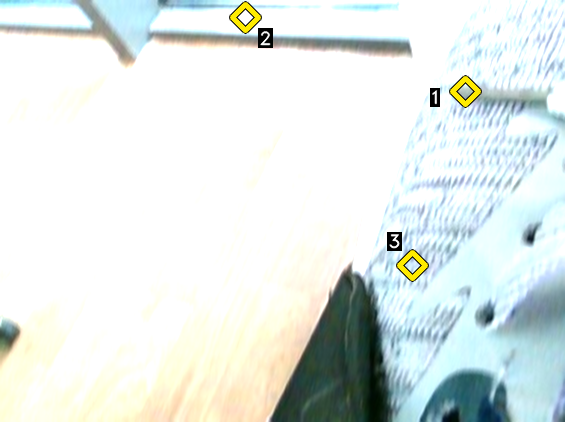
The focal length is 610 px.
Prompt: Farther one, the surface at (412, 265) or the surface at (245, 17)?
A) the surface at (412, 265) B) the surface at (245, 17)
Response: B

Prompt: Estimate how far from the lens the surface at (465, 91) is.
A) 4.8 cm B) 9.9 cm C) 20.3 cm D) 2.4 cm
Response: B

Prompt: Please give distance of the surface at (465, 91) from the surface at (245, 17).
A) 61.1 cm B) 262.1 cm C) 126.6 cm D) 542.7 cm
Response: C

